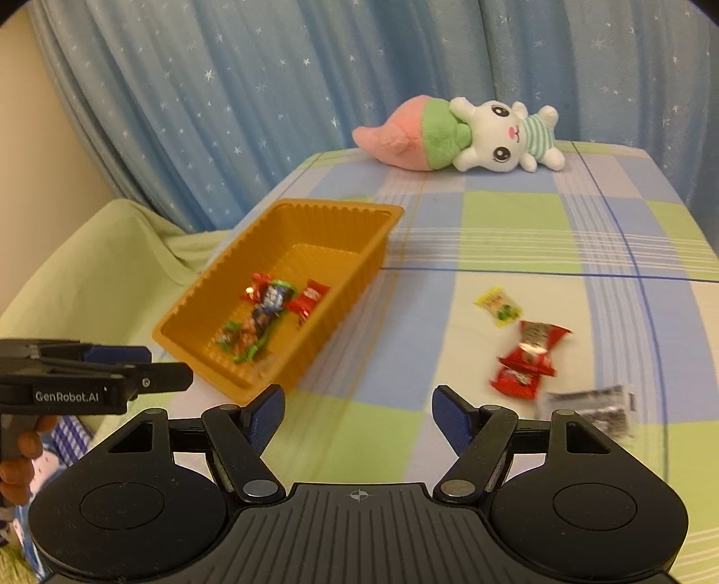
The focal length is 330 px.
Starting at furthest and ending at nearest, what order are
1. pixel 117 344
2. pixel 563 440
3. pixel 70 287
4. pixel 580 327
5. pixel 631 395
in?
pixel 117 344
pixel 70 287
pixel 580 327
pixel 631 395
pixel 563 440

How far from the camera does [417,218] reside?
0.459 m

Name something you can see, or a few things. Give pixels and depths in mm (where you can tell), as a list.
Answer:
- orange tray (355, 279): 346 mm
- dark clear-wrapped packet (593, 409)
- yellow packet (499, 308): 314 mm

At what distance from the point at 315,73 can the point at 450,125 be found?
0.416m

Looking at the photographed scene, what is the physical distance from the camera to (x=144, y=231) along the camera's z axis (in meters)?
1.113

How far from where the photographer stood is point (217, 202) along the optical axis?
44.84 inches

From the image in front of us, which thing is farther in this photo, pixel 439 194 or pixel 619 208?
pixel 439 194

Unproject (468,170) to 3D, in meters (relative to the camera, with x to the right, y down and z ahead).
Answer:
(0.188, -0.239, 0.517)

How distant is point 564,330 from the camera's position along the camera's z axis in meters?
0.257

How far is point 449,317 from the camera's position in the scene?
0.331m

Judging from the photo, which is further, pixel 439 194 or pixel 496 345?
pixel 439 194

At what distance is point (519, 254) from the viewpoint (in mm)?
356

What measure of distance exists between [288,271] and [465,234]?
0.797ft

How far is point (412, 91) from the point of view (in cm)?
68.4

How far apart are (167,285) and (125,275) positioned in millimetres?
198

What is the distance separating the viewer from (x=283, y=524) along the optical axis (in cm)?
4.7

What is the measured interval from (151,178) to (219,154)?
0.337m

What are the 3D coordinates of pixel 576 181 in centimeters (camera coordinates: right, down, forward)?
(34.3, -20.3, 42.0)
